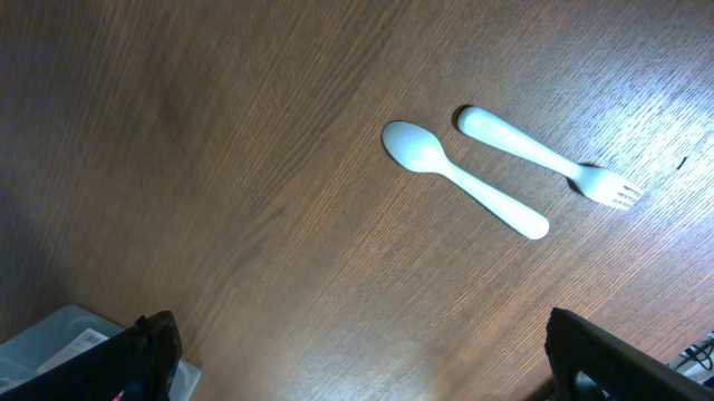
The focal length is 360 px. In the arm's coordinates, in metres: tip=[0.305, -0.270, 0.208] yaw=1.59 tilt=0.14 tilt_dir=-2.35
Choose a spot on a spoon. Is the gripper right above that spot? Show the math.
Spoon: pixel (413, 145)
Going straight down, the gripper lands at: (381, 157)
Offset right in the image ≈ 0.025 m
Offset up in the image ≈ 0.013 m
Image right, in the arm's axes = (cos(yaw), sin(yaw)) = (cos(1.59), sin(1.59)) = (-0.019, 1.000)
Image up, in the arm's axes = (-sin(yaw), cos(yaw)) = (-1.000, -0.019)
Move = offset right × image right + offset up × image up = 0.025 × (-0.019, 1.000) + 0.013 × (-1.000, -0.019) = (-0.013, 0.025) m
Goal = tip + move = (0.305, -0.270) + (-0.013, 0.025) = (0.292, -0.245) m
Distance to move = √((-0.013)² + 0.025²) = 0.028 m
Lined up (within 0.02 m)? 0.028 ≥ 0.02, so no
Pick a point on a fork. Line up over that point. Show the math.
Fork: pixel (606, 187)
Going straight down, the gripper lands at: (381, 157)
Offset right in the image ≈ 0.176 m
Offset up in the image ≈ -0.016 m
Image right, in the arm's axes = (cos(yaw), sin(yaw)) = (cos(1.59), sin(1.59)) = (-0.019, 1.000)
Image up, in the arm's axes = (-sin(yaw), cos(yaw)) = (-1.000, -0.019)
Move = offset right × image right + offset up × image up = 0.176 × (-0.019, 1.000) + (-0.016) × (-1.000, -0.019) = (0.013, 0.176) m
Goal = tip + move = (0.305, -0.270) + (0.013, 0.176) = (0.318, -0.094) m
Distance to move = √(0.013² + 0.176²) = 0.176 m
Lined up already (within 0.02 m)? 0.176 ≥ 0.02, so no
